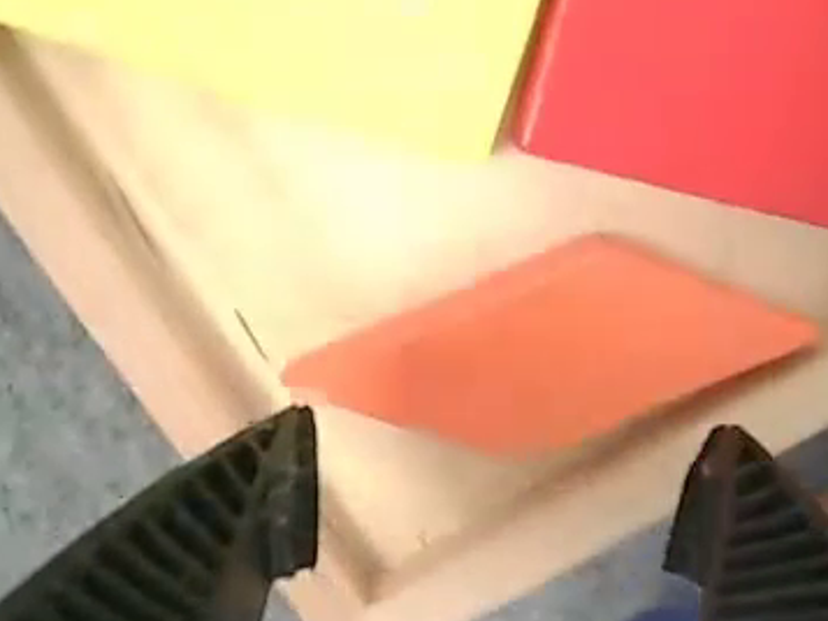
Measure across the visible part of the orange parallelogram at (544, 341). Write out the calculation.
Physical span ~ 2.8 cm
Endpoints: (512, 264), (585, 440)
Apparent span = sqrt((585 - 512)**2 + (440 - 264)**2) = 191 px
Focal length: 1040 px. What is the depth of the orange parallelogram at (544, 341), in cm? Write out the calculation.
Depth = focal length * physical span / apparent span = 1040 * 2.8 / 191 = 15.2 cm
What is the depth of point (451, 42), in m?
0.135
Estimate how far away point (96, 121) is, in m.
0.142
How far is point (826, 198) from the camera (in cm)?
14.3
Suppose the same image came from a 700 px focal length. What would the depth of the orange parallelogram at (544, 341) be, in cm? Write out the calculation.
Depth = focal length * physical span / apparent span = 700 * 2.8 / 191 = 10.3 cm
